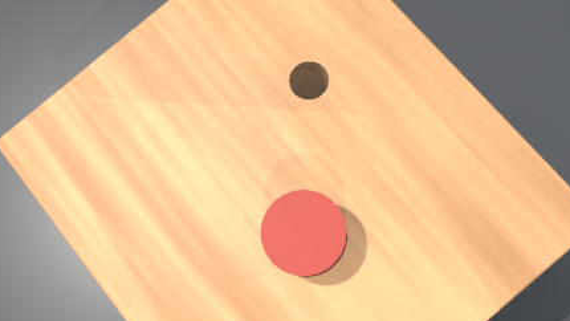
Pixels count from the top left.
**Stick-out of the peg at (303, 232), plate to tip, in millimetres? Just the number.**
14

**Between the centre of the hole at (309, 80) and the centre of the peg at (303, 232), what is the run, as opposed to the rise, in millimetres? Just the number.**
47

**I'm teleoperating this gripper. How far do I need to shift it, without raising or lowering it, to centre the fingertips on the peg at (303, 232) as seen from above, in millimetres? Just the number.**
28

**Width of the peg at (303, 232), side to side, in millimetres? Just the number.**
23

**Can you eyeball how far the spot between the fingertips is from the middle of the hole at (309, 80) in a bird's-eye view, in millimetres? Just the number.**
75

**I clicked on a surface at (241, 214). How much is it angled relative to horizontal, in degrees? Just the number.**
0

